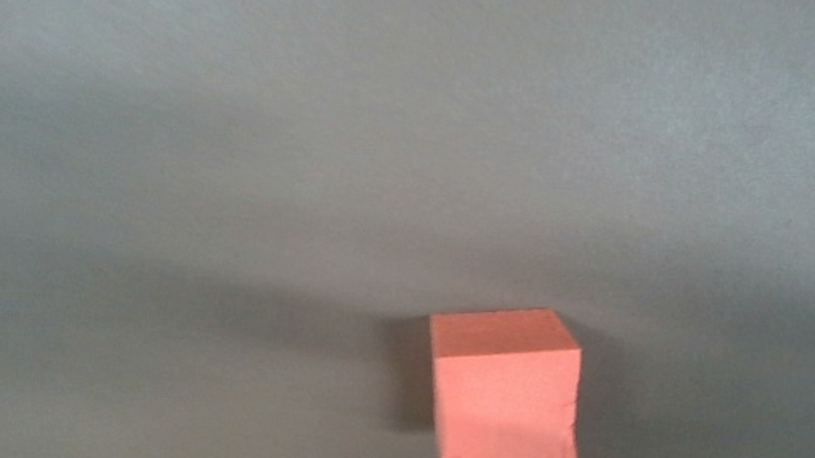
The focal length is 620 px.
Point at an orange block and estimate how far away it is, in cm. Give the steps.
Position in the image: (505, 398)
Edge pixels: (435, 401), (578, 397)
Apparent size = sqrt((578 - 435)**2 + (401 - 397)**2) = 143 px
Actual size ~ 5.6 cm
Depth = focal length * actual size / apparent size = 620 * 5.6 / 143 = 24.3 cm
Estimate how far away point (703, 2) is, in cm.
25.6
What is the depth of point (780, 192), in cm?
27.5
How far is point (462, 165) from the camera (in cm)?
27.9
